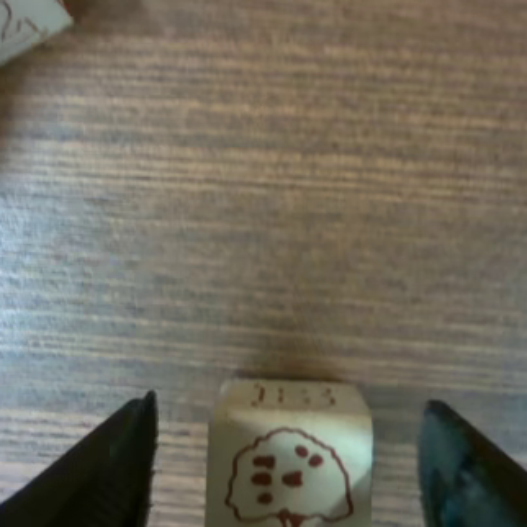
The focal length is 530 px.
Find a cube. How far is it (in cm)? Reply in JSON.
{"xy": [290, 429], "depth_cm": 9.9}
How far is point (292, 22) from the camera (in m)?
0.137
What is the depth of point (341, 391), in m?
0.120
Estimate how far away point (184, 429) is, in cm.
12.9
